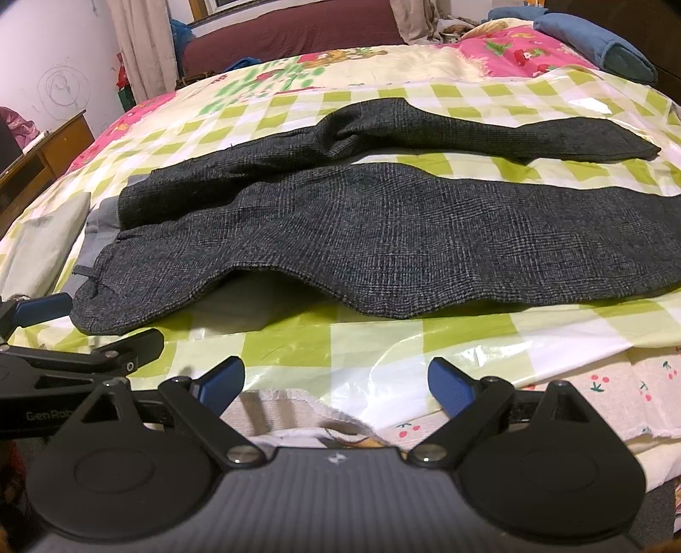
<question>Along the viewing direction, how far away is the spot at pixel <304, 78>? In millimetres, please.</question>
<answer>677</answer>
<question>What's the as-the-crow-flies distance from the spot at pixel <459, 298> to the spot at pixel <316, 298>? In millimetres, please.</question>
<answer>91</answer>
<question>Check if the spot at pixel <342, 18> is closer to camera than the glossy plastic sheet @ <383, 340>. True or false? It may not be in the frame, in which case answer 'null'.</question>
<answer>False</answer>
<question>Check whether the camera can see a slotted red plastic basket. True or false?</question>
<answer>False</answer>
